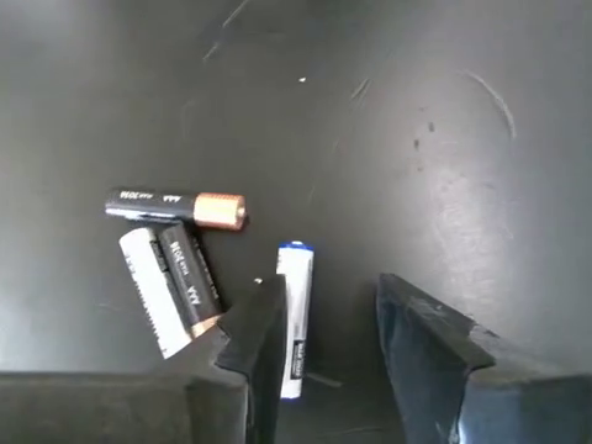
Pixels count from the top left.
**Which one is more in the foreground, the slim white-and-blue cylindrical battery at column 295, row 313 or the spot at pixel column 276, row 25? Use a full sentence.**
When the slim white-and-blue cylindrical battery at column 295, row 313 and the spot at pixel column 276, row 25 are compared by distance to the camera, the closer is the slim white-and-blue cylindrical battery at column 295, row 313.

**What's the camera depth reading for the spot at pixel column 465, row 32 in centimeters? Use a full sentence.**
Along the camera's viewing axis, the spot at pixel column 465, row 32 is 12.5cm out.

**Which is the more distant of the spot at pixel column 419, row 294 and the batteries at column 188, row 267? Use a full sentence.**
Of the spot at pixel column 419, row 294 and the batteries at column 188, row 267, the more distant from the viewpoint is the batteries at column 188, row 267.

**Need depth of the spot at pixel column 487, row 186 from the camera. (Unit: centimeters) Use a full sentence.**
The distance from the camera to the spot at pixel column 487, row 186 is 11.6cm.

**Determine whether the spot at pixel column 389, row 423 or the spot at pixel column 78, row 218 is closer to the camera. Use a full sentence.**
Of the spot at pixel column 78, row 218 and the spot at pixel column 389, row 423, the one nearer the lens is the spot at pixel column 389, row 423.

